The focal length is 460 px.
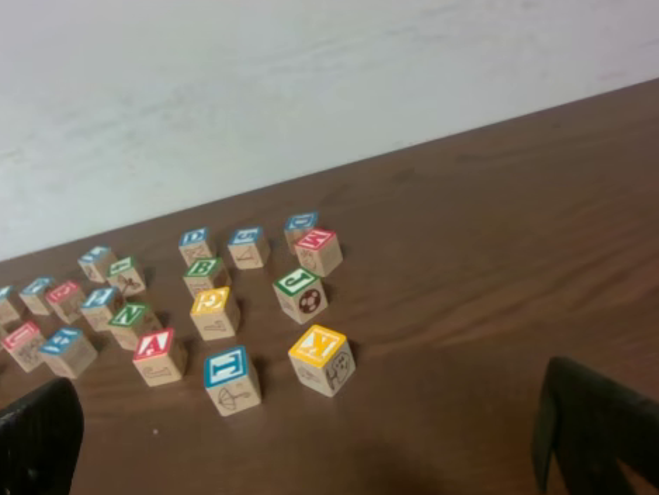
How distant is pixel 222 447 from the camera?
291 mm

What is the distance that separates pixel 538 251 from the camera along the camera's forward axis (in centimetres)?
37.8

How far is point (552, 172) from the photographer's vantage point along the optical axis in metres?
0.47

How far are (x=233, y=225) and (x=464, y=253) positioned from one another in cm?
27.9

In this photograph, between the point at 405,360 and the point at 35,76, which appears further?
the point at 35,76

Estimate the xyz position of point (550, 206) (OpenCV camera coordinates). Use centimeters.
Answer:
(19.9, -3.8, 42.7)

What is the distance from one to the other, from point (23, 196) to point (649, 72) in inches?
33.11

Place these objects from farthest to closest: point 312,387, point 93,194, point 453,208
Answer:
1. point 93,194
2. point 453,208
3. point 312,387

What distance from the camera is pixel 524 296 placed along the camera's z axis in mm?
340

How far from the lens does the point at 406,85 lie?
1.883 ft

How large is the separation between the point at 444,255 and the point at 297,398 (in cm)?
18.1

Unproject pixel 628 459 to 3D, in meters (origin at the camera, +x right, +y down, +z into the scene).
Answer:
(0.047, 0.034, 0.076)

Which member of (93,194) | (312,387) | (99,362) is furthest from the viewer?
(93,194)

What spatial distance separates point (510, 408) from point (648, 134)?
14.89 inches

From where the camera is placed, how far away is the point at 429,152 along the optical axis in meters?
0.59

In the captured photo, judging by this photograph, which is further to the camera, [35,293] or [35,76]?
[35,76]

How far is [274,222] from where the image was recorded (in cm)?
52.9

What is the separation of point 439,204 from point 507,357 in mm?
212

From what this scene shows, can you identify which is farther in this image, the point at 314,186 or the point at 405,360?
the point at 314,186

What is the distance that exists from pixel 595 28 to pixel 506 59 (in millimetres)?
106

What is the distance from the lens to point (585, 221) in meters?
0.40

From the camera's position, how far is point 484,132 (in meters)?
0.60

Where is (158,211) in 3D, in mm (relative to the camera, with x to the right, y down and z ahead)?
(-243, -51, 631)
